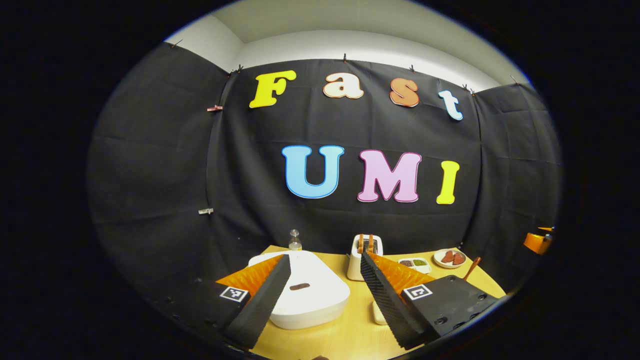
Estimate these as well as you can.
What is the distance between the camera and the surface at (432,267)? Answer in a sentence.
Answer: Measured from the camera, the surface at (432,267) is 53.3 centimetres away.
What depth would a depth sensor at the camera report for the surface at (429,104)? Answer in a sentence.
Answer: The z-distance from the camera to the surface at (429,104) is 70.4 centimetres.
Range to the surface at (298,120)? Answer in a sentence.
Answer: The depth at the surface at (298,120) is 81.7 centimetres.
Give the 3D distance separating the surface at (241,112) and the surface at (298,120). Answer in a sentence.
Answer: Measured point to point, the surface at (241,112) and the surface at (298,120) are 39.3 centimetres apart.
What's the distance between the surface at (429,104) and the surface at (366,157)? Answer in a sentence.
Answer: The real-world distance between the surface at (429,104) and the surface at (366,157) is approximately 60.1 centimetres.
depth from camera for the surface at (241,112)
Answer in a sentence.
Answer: Judging by eye, the surface at (241,112) is 82.3 centimetres from the camera.
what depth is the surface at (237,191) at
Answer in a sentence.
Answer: The range from the camera to the surface at (237,191) is 86.1 centimetres.
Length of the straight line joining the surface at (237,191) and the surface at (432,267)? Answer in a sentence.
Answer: A string stretched from the surface at (237,191) to the surface at (432,267) would measure 116.5 centimetres.
